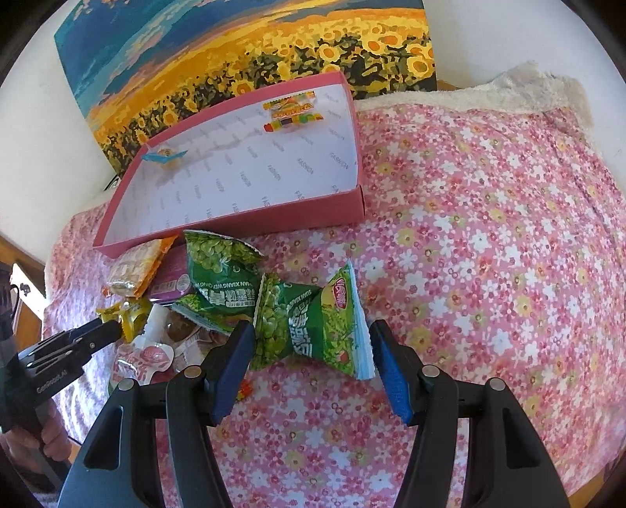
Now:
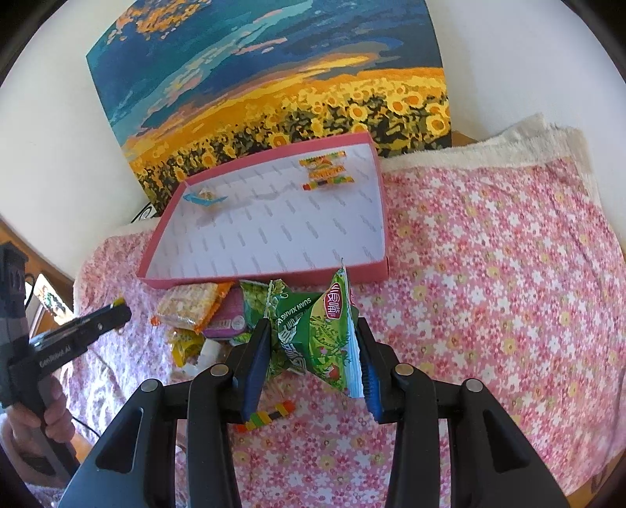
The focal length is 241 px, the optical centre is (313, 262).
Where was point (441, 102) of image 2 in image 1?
[423, 43]
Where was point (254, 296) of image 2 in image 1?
[198, 247]
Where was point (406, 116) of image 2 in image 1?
[383, 56]
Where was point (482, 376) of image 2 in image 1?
[494, 346]
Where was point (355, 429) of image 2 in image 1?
[328, 417]
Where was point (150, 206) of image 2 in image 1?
[117, 178]
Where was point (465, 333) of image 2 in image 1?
[468, 289]
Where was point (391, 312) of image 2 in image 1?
[370, 261]
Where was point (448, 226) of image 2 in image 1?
[438, 161]
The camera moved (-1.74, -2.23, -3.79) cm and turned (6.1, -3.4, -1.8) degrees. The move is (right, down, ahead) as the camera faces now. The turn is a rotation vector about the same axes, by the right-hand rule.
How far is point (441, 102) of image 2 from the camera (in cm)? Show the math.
Same point in image 1: (423, 43)
Lens distortion: too large to triangulate
Estimated depth ≈ 20.8 cm
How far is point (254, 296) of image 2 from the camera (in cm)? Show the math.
Same point in image 1: (198, 247)
Lens distortion: too large to triangulate
Estimated depth ≈ 17.6 cm
